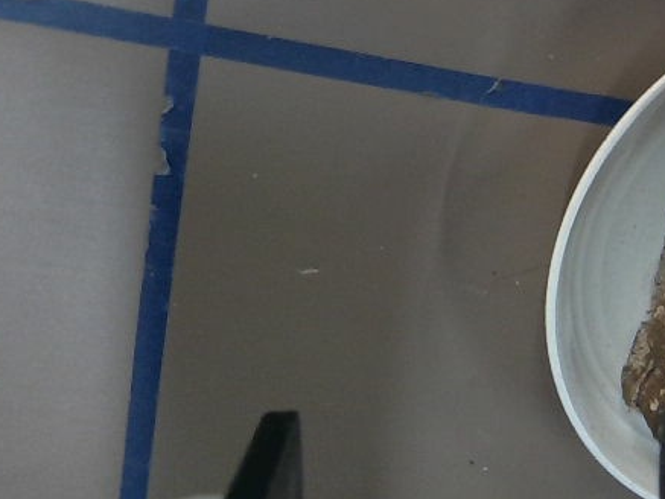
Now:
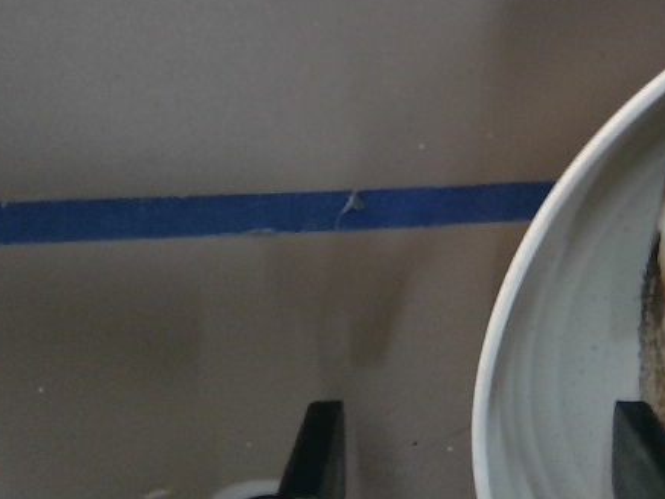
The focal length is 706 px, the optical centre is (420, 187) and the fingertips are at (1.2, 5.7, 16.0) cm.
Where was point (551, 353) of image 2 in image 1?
[607, 222]
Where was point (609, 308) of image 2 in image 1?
[651, 199]
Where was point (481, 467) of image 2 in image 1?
[552, 293]
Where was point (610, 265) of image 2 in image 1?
[659, 168]
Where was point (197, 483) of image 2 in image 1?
[340, 266]
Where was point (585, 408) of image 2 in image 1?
[619, 269]
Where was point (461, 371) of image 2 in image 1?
[539, 226]
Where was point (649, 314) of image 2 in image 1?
out of view
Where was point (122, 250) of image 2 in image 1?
[335, 87]
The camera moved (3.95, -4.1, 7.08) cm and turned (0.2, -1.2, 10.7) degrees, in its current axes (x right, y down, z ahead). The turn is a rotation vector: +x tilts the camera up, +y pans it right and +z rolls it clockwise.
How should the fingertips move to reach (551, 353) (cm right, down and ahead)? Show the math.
In image 1: (607, 222)
Lens distortion: small
Without the rotation = (607, 222) rotated by (-0.2, 1.2, -10.7) degrees = (626, 188)
Shift in y = 188 - 353 = -165 px
Pixels from centre = 188 - 187 = 1 px
Depth = (focal length · move down - pixels from centre · move ahead) / shift = (706 · (-4.1) - 1 · 7.08) / (-165) = (-2894.6 - 7.08) / (-165) = -2901.68 / (-165) = 17.6 cm
Right of the camera = (x - centre x) · depth / focal length = (551 - 420) · 17.6 / 706 = 3.3 cm
Down from the camera = (y - centre y) · depth / focal length = (353 - 187) · 17.6 / 706 = 4.1 cm
From the fingertips = (right, down, depth) - fingertips = (3.3, 4.1, 17.6) - (1.2, 5.7, 16.0) = (2.1, -1.6, 1.6) cm
Would the fingertips close on that exact spot? no
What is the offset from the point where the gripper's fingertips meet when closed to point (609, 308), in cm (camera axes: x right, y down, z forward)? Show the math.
In image 1: (651, 199)
Lens distortion: small
Without the rotation = (651, 199) rotated by (-0.2, 1.2, -10.7) degrees = (666, 157)
Shift in y = 157 - 308 = -151 px
Pixels from centre = 157 - 187 = -30 px
Depth = (focal length · move down - pixels from centre · move ahead) / shift = (706 · (-4.1) - (-30) · 7.08) / (-151) = (-2894.6 - (-212.4)) / (-151) = -2682.2 / (-151) = 17.8 cm
Right of the camera = (x - centre x) · depth / focal length = (609 - 420) · 17.8 / 706 = 4.8 cm
Down from the camera = (y - centre y) · depth / focal length = (308 - 187) · 17.8 / 706 = 3.1 cm
From the fingertips = (right, down, depth) - fingertips = (4.8, 3.1, 17.8) - (1.2, 5.7, 16.0) = (3.6, -2.6, 1.8) cm
Would the fingertips close on that exact spot? no
